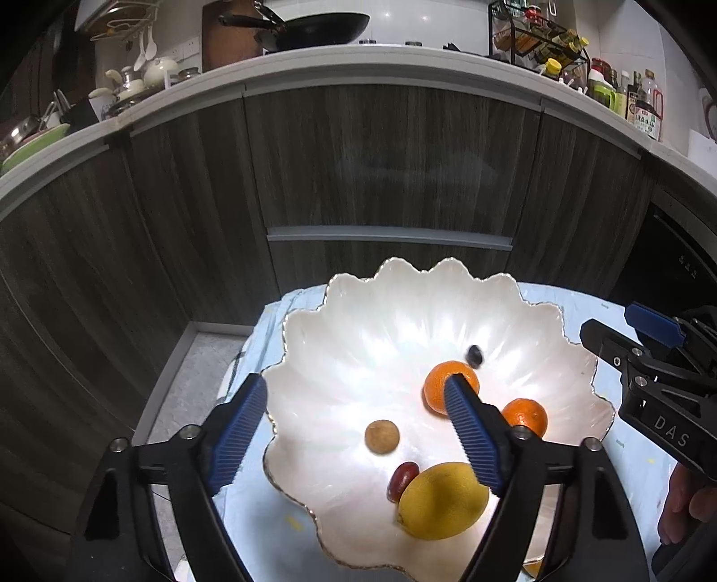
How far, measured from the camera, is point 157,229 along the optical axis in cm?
60.0

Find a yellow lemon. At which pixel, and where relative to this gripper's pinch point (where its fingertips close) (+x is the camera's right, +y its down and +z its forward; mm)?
(442, 501), offset (50, 78, -8)

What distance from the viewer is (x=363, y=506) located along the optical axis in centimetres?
15.5

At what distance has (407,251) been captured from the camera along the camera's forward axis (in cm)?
61.3

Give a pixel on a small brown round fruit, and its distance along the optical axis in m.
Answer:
[381,437], 0.187 m

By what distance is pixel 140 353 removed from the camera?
0.599m

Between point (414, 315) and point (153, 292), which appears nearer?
point (414, 315)

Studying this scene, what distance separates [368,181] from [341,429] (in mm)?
463

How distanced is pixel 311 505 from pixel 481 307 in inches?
9.52

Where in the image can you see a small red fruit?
(402, 480)

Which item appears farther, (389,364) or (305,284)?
(305,284)

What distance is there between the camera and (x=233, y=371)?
0.261 m

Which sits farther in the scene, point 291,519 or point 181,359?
point 181,359

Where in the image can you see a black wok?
[313,29]

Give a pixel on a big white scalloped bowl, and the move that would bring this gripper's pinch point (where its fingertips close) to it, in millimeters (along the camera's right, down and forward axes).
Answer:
[403, 286], offset (49, -54, 146)

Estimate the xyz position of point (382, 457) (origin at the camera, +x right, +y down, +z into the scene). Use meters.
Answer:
(0.021, 0.121, 0.193)

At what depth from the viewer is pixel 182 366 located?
0.819 meters

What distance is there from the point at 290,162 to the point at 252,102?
154mm

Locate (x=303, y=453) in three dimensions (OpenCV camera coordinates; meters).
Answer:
(-0.035, 0.100, 0.164)

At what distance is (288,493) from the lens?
12.5 centimetres

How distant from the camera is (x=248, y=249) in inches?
25.19

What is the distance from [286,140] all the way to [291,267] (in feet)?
1.032
